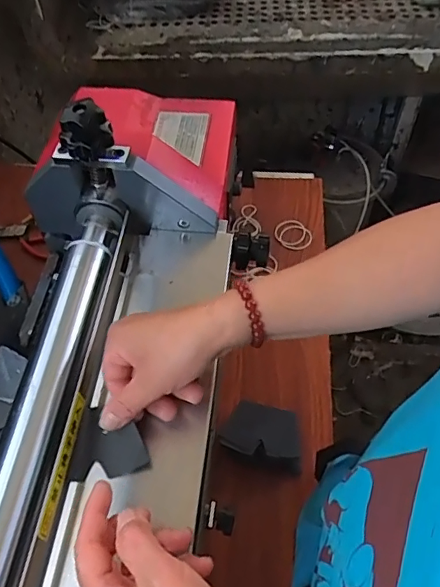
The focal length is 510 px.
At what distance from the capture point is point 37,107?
120.8 centimetres

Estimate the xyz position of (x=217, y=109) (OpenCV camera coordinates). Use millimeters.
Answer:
(-3, -231, 628)

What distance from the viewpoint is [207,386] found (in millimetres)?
445

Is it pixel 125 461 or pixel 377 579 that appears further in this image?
pixel 125 461

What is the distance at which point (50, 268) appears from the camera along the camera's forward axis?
1.843ft

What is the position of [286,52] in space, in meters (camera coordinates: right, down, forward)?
(0.116, -0.419, 0.873)

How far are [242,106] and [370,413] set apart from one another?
36.95 inches

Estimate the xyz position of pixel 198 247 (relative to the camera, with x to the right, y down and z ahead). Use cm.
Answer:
(-2.3, -4.8, 53.3)

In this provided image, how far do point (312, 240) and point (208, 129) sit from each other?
0.791 ft

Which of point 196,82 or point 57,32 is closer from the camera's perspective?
point 57,32

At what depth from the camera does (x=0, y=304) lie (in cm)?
58.4

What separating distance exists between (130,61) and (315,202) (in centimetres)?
41.9

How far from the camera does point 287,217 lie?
785 mm

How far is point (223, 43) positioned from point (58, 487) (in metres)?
0.795

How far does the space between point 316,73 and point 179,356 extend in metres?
0.730

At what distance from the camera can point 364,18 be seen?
92.3cm

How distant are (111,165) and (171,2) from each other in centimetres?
62.9

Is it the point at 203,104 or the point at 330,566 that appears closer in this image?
the point at 330,566

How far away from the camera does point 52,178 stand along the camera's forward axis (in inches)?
18.86

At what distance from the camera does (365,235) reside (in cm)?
37.7

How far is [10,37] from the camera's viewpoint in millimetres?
1054

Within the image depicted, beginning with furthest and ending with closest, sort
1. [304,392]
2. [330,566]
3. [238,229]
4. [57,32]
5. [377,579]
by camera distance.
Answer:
[57,32] > [238,229] > [304,392] > [330,566] > [377,579]

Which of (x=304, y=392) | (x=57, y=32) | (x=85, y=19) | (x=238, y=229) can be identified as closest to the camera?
(x=304, y=392)
